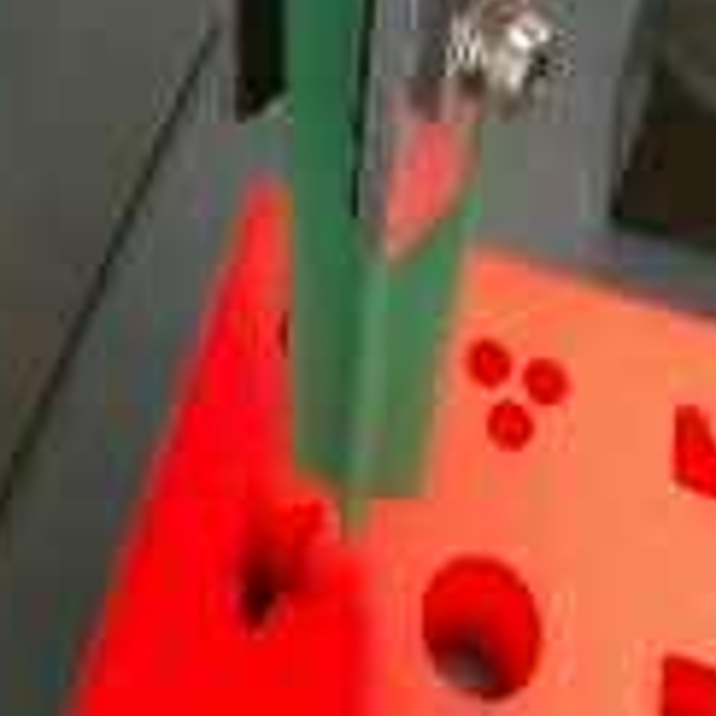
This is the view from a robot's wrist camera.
range to the point at (x=302, y=108): 14 centimeters
range to the point at (x=666, y=390): 33 centimeters
range to the point at (x=460, y=701): 27 centimeters
range to the point at (x=196, y=501): 29 centimeters
range to the point at (x=325, y=402): 19 centimeters
